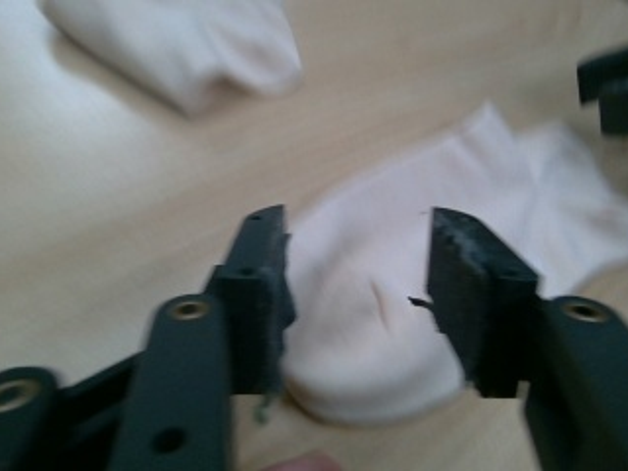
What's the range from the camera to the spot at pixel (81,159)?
5.3 inches
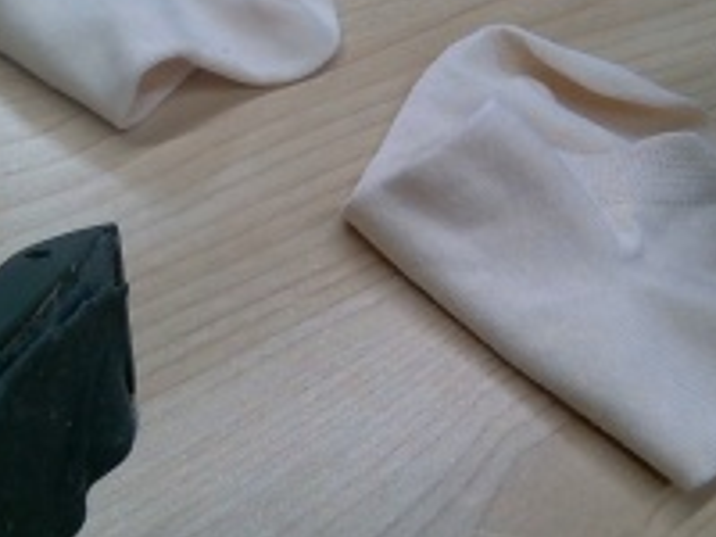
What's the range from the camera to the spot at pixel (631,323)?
6.2 inches
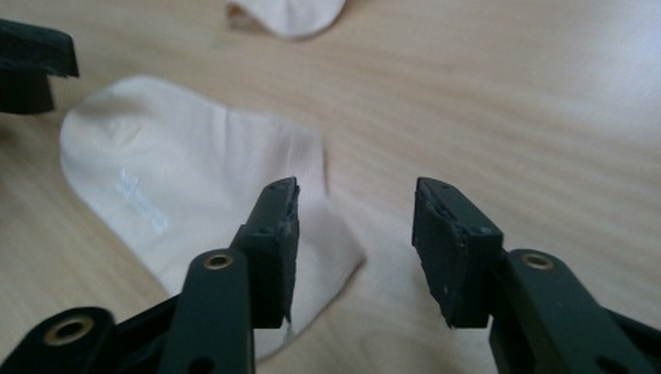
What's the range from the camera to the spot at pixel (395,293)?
4.5 inches
